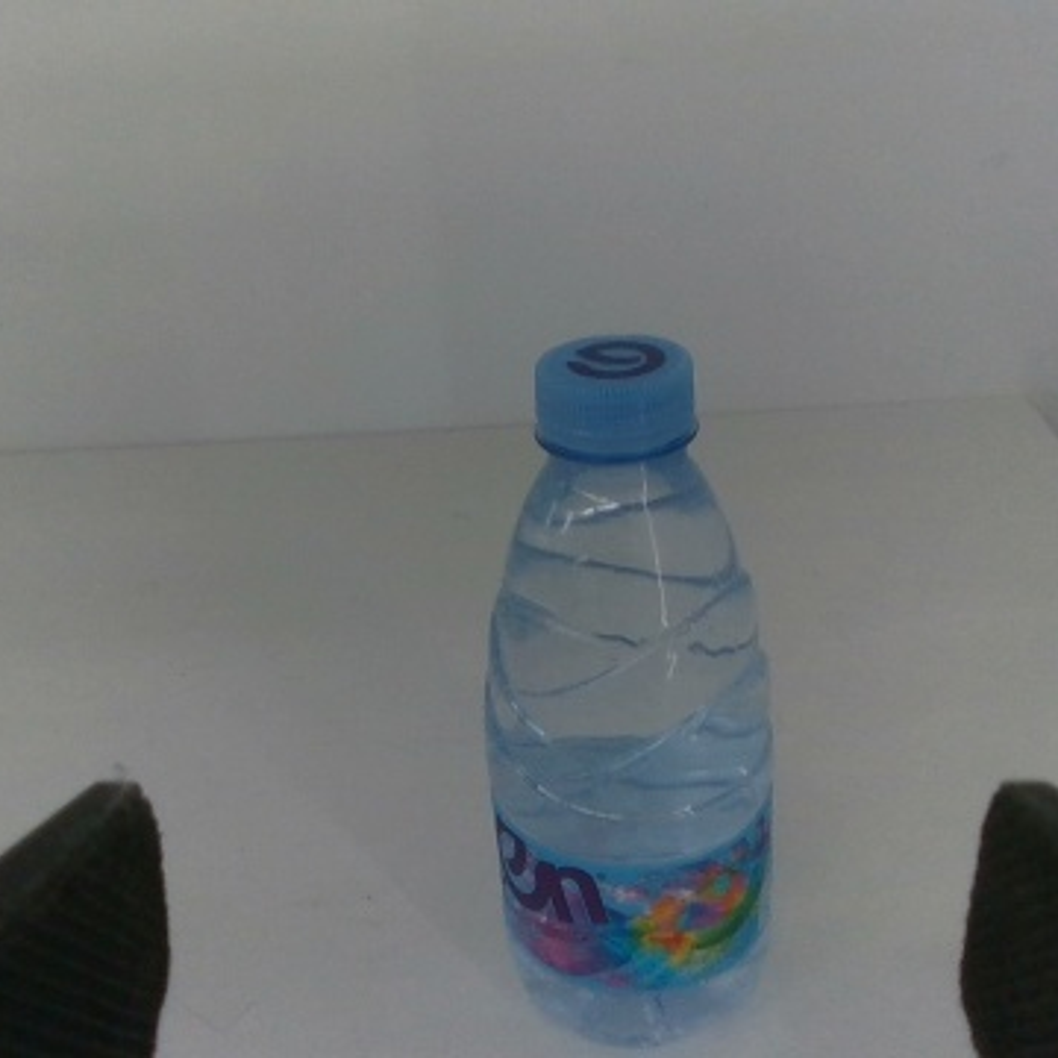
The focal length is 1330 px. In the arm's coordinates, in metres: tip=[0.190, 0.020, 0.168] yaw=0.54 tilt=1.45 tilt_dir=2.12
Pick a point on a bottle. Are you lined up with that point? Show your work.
Bottle: at (630, 677)
Spot straight below the gripper: below the image
Gap right in the image ≈ 0.016 m
Gap up in the image ≈ 0.132 m
Image right, in the arm's axes = (cos(yaw), sin(yaw)) = (cos(0.54), sin(0.54)) = (0.858, 0.514)
Image up, in the arm's axes = (-sin(yaw), cos(yaw)) = (-0.514, 0.858)
Move = gap right × image right + gap up × image up = 0.016 × (0.858, 0.514) + 0.132 × (-0.514, 0.858) = (-0.054, 0.121) m
Goal = tip + move = (0.190, 0.020) + (-0.054, 0.121) = (0.136, 0.141) m
Length of the move = √((-0.054)² + 0.121²) = 0.133 m
Lined up (within 0.02 m)? 0.133 ≥ 0.02, so no
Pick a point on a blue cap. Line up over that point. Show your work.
Blue cap: at (618, 377)
Spot straight below the gripper: below the image
Gap right in the image ≈ 0.015 m
Gap up in the image ≈ 0.142 m
Image right, in the arm's axes = (cos(yaw), sin(yaw)) = (cos(0.54), sin(0.54)) = (0.858, 0.514)
Image up, in the arm's axes = (-sin(yaw), cos(yaw)) = (-0.514, 0.858)
Move = gap right × image right + gap up × image up = 0.015 × (0.858, 0.514) + 0.142 × (-0.514, 0.858) = (-0.060, 0.130) m
Goal = tip + move = (0.190, 0.020) + (-0.060, 0.130) = (0.130, 0.150) m
Length of the move = √((-0.060)² + 0.130²) = 0.143 m
Lined up before moving (within 0.02 m)? 0.143 ≥ 0.02, so no
